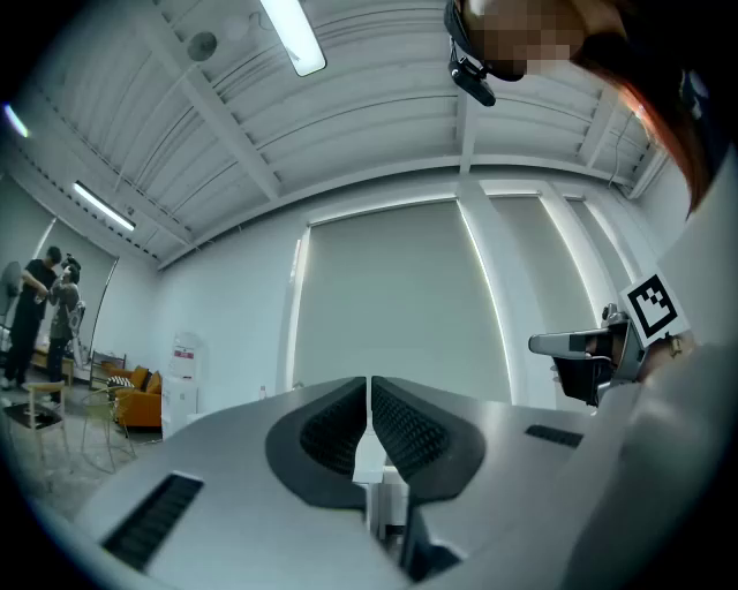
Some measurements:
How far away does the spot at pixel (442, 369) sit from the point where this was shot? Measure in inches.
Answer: 43.7 in
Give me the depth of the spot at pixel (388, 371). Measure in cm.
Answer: 117.9 cm
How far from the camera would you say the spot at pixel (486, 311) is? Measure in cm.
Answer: 118.5 cm
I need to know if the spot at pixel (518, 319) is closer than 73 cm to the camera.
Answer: no
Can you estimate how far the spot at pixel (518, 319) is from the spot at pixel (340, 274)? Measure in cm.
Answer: 144.1 cm
